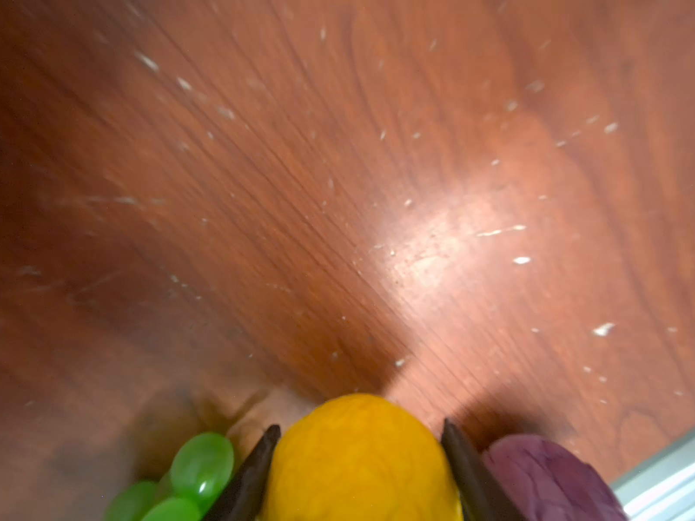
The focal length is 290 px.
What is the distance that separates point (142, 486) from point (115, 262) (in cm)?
7.7

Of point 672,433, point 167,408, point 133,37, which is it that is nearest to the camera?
point 133,37

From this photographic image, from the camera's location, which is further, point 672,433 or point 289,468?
point 672,433

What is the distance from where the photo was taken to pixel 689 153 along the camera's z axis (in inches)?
3.70

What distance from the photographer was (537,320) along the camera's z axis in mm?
111

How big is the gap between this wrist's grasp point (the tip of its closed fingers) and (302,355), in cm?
3.1

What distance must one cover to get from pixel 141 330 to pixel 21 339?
0.03 m

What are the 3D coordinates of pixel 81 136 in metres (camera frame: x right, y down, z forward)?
(-0.063, -0.028, 0.074)

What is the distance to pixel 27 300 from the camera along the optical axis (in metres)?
0.09

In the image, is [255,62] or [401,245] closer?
[255,62]

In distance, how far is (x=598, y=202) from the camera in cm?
9.6

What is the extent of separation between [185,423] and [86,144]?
86 millimetres

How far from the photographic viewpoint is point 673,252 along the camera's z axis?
10.8 centimetres

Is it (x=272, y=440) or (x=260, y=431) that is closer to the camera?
(x=272, y=440)

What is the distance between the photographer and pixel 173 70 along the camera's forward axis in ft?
0.24

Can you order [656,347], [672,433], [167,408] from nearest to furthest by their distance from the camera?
[167,408], [656,347], [672,433]

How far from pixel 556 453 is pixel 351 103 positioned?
145 millimetres

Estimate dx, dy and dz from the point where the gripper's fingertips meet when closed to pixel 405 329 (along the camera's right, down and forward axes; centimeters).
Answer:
(1.6, -2.9, 1.1)

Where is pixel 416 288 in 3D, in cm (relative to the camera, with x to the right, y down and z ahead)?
(2.4, 0.9, 9.9)

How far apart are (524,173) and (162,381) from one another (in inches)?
5.24

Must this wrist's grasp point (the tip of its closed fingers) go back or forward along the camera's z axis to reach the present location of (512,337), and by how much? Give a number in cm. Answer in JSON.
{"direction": "forward", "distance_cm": 1.9}

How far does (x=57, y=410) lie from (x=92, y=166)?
7.6 centimetres

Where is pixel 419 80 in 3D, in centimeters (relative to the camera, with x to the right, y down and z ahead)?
(2.0, -4.5, 7.8)

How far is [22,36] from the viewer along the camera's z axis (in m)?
0.07

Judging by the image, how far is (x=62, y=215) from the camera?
80 mm

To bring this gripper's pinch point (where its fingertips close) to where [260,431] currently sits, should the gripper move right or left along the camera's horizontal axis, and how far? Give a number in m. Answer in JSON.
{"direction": "left", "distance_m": 0.037}

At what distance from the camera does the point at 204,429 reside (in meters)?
0.11
